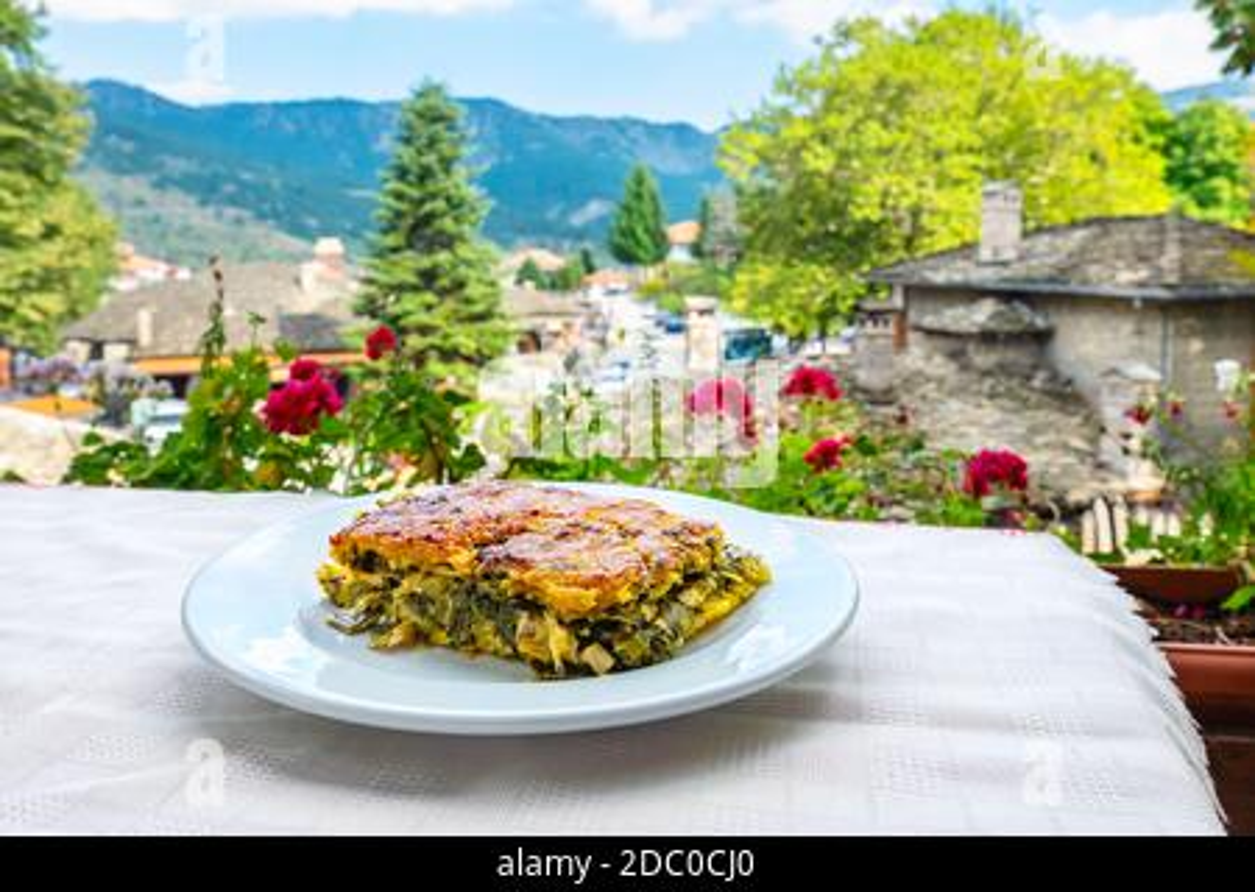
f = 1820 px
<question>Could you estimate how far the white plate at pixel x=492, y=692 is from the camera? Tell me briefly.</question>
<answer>The white plate at pixel x=492, y=692 is at a depth of 61.4cm.</answer>
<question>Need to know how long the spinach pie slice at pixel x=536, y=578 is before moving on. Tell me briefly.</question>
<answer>Physically, the spinach pie slice at pixel x=536, y=578 is about 16.4cm in length.</answer>
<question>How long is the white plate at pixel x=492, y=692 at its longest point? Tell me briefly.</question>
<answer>The object referred to as the white plate at pixel x=492, y=692 is roughly 23.5cm long.</answer>
